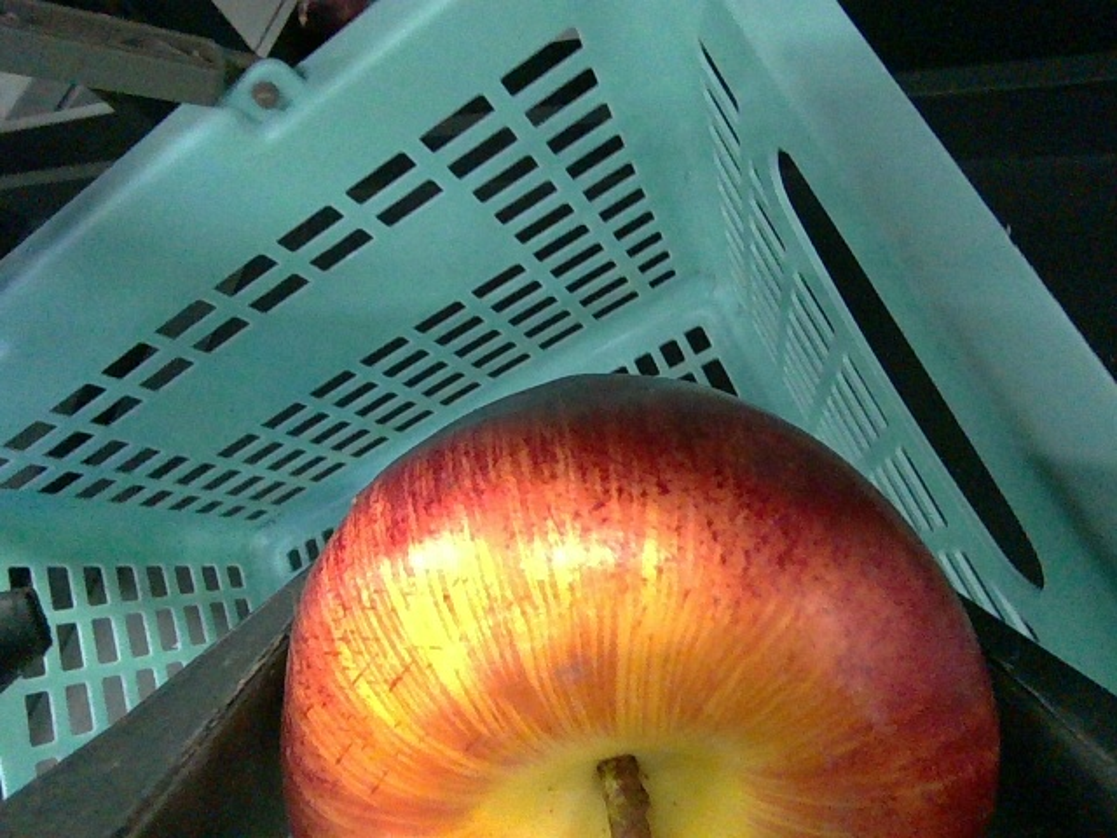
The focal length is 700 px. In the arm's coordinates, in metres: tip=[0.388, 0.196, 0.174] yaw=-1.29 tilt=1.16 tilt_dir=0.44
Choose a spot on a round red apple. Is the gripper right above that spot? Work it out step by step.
Round red apple: pixel (637, 648)
Going straight down, the gripper lands at: (613, 583)
Error right in the picture ≈ 0.011 m
Error up in the picture ≈ -0.020 m
Picture right, in the arm's axes = (cos(yaw), sin(yaw)) = (cos(-1.29), sin(-1.29)) = (0.277, -0.961)
Picture up, in the arm's axes = (-sin(yaw), cos(yaw)) = (0.961, 0.277)
Move = error right * picture right + error up * picture up = 0.011 * (0.277, -0.961) + (-0.020) * (0.961, 0.277) = (-0.016, -0.016) m
Goal = tip + move = (0.388, 0.196) + (-0.016, -0.016) = (0.372, 0.180) m
Distance to move = sqrt((-0.016)^2 + (-0.016)^2) = 0.023 m
Lined up (within 0.02 m)? 0.023 >= 0.02, so no
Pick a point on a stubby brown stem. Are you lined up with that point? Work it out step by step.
Stubby brown stem: pixel (620, 796)
Going straight down, the gripper lands at: (613, 583)
Error right in the picture ≈ 0.005 m
Error up in the picture ≈ -0.030 m
Picture right, in the arm's axes = (cos(yaw), sin(yaw)) = (cos(-1.29), sin(-1.29)) = (0.277, -0.961)
Picture up, in the arm's axes = (-sin(yaw), cos(yaw)) = (0.961, 0.277)
Move = error right * picture right + error up * picture up = 0.005 * (0.277, -0.961) + (-0.030) * (0.961, 0.277) = (-0.027, -0.013) m
Goal = tip + move = (0.388, 0.196) + (-0.027, -0.013) = (0.361, 0.183) m
Distance to move = sqrt((-0.027)^2 + (-0.013)^2) = 0.030 m
Lined up (within 0.02 m)? 0.030 >= 0.02, so no
